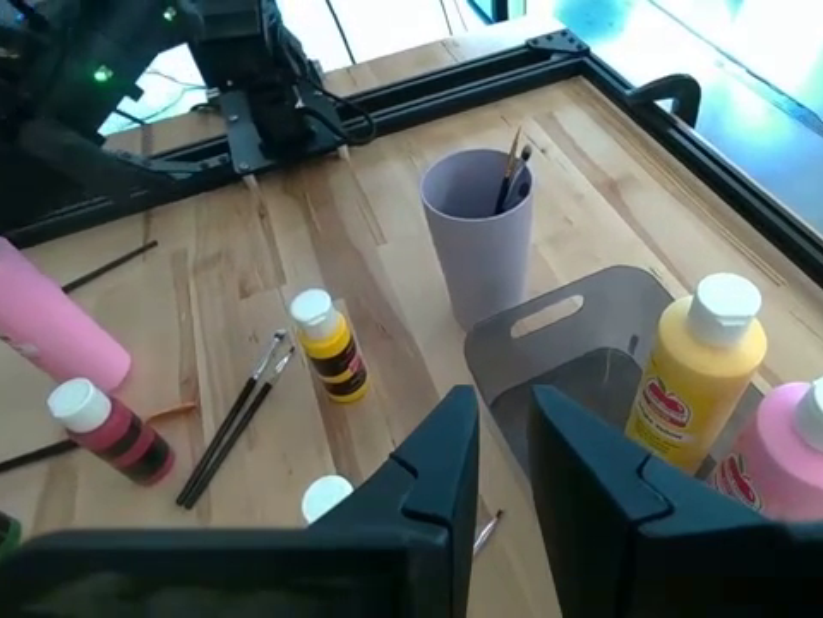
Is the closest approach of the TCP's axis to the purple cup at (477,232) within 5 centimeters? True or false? true
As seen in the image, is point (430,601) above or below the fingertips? Point (430,601) appears below the fingertips in the image.
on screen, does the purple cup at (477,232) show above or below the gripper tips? In the image, the purple cup at (477,232) is above the gripper tips.
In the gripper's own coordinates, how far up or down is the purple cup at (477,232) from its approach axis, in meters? For the arm to point straight at the purple cup at (477,232), its up/down shift in the gripper's own frame is 0.022 meters down.
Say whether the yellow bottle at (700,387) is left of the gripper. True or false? false
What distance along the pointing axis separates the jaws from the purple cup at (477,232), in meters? 0.247 meters in the pointing direction.
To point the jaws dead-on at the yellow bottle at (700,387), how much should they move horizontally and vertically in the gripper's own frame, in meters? The gripper should go 0.103 meters right and 0.069 meters down.
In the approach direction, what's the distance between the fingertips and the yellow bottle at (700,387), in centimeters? About 13.4 centimeters, forward only.
